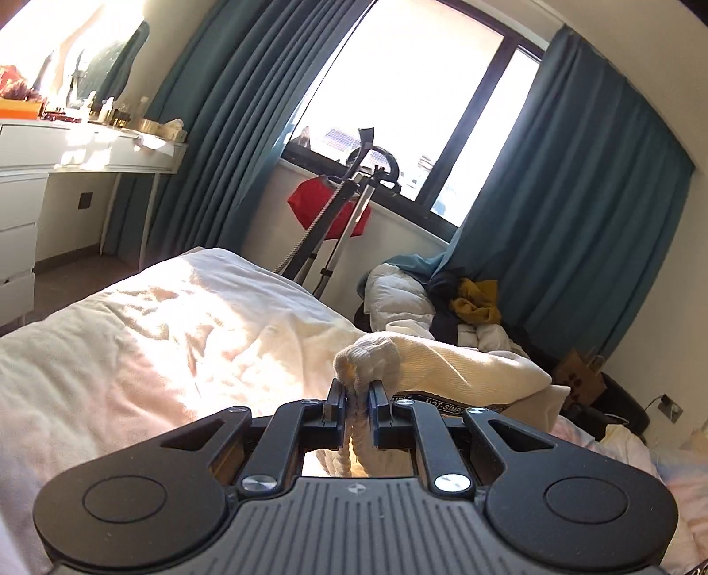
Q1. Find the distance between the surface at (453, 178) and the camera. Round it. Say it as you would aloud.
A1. one hundred sixty-six centimetres

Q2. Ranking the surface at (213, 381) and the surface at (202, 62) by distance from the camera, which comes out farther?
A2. the surface at (202, 62)

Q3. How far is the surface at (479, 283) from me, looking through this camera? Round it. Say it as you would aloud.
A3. one hundred forty-three centimetres

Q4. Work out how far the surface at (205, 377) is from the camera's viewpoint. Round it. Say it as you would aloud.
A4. thirty-three centimetres

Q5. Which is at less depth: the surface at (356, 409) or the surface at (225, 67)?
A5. the surface at (356, 409)

